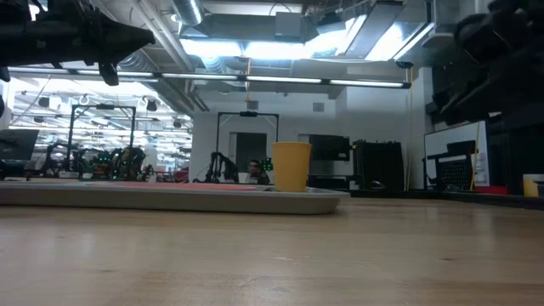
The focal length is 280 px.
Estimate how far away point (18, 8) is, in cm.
38.5
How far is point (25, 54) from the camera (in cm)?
37.4
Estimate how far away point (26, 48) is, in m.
0.37
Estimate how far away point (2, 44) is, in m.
0.36
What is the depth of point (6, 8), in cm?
37.4
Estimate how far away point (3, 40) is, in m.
0.36
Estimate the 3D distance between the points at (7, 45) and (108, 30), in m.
0.12
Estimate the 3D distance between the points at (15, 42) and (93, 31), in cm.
9.6
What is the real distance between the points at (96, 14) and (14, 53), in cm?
11.7
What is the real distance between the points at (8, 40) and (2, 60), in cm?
3.1
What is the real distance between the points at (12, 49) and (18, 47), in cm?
0.8
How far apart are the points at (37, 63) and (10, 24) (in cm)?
5.2
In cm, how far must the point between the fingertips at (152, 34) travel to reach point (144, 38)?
1.6
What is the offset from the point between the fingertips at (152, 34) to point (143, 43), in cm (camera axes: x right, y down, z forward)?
-1.4, 1.6, -0.2
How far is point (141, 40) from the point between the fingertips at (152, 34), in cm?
2.2
